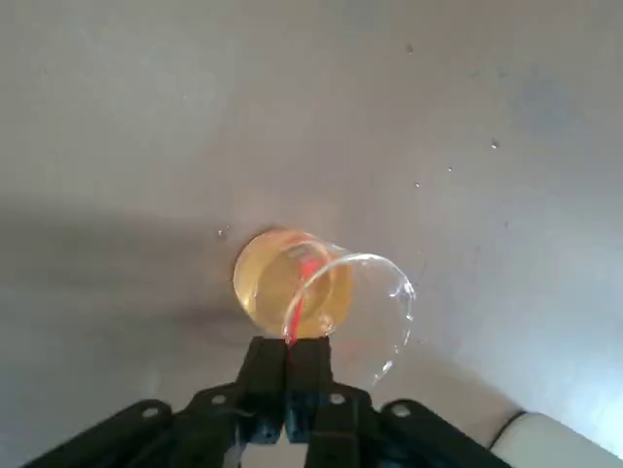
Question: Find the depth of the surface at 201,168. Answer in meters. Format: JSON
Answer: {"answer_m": 0.230}

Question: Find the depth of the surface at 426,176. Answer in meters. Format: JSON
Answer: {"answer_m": 0.311}

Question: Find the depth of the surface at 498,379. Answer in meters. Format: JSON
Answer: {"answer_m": 0.419}

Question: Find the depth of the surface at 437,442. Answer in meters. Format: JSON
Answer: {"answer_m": 0.084}

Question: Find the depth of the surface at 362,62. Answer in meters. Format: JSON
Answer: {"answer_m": 0.264}

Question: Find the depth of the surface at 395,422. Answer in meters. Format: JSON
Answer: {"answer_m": 0.091}

